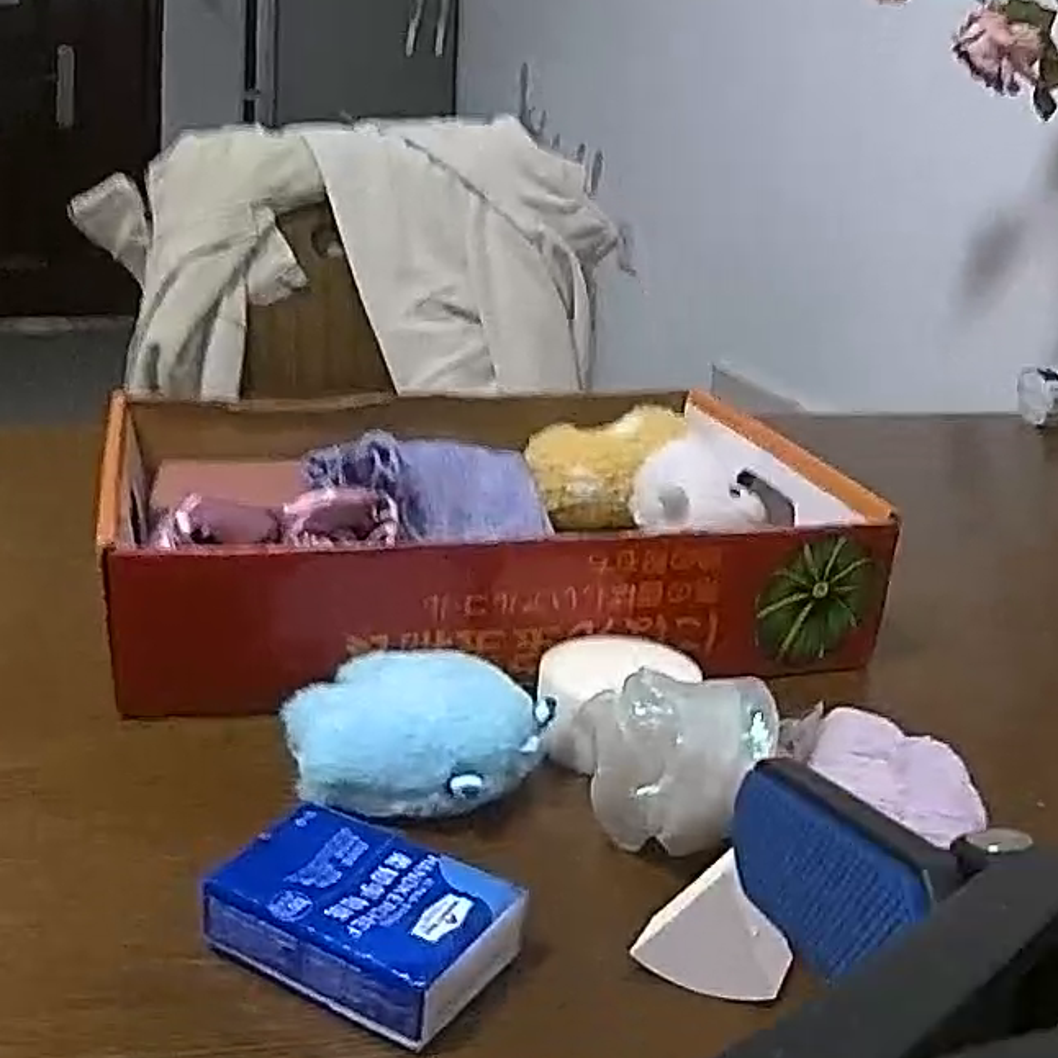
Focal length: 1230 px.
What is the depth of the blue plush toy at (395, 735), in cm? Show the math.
Actual span ~ 8.5 cm
Endpoints: (284, 739), (541, 731)
Apparent span = sqrt((541 - 284)**2 + (739 - 731)**2) = 257 px
Depth = focal length * actual span / apparent span = 1230 * 8.5 / 257 = 40.7 cm
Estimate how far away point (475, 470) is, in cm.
63.4
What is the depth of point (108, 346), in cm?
442.9
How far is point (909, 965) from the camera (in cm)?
7.6
